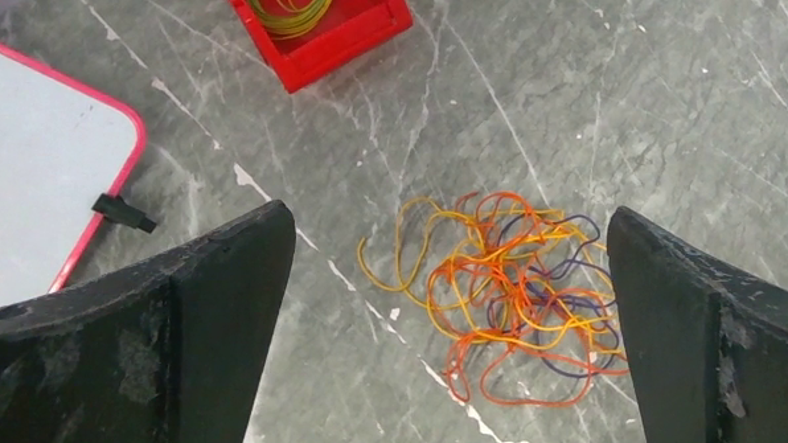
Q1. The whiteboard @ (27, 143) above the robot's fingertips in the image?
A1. yes

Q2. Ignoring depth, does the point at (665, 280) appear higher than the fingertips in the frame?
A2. no

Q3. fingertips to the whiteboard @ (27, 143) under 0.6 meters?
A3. yes

